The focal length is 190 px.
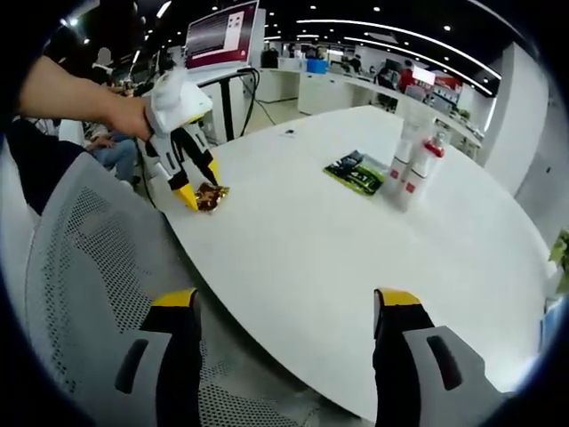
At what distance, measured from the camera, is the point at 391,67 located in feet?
11.363

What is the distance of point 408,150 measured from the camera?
0.258 m

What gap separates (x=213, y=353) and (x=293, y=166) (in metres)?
0.347

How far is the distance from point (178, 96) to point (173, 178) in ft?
0.374

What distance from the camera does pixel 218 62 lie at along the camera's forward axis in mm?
435

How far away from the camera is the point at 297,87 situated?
3406 millimetres

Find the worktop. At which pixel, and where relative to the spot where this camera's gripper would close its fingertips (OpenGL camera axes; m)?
[338, 248], offset (0.060, 0.003, -0.119)

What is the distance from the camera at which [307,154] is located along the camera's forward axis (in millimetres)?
419

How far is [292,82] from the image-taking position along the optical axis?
324.3cm

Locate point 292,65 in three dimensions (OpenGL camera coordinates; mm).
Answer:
(102, 2580, -2630)

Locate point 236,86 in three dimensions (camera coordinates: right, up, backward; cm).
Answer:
(-53.4, 131.2, -164.0)

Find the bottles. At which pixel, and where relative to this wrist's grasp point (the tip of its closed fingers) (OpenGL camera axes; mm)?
(413, 165), offset (199, 130, -125)

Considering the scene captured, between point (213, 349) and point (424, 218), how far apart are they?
40.0cm

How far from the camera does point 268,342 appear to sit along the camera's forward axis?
0.526ft

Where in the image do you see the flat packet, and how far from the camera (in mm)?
(356,173), 371 mm

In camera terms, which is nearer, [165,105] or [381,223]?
[165,105]

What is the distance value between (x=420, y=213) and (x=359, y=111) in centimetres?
66.9

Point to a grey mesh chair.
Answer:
[80,258]

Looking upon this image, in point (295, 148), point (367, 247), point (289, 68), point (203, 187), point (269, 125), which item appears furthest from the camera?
point (289, 68)

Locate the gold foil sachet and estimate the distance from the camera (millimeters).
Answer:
(211,196), 300 millimeters

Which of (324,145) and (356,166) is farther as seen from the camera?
(324,145)

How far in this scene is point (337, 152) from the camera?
0.438 m
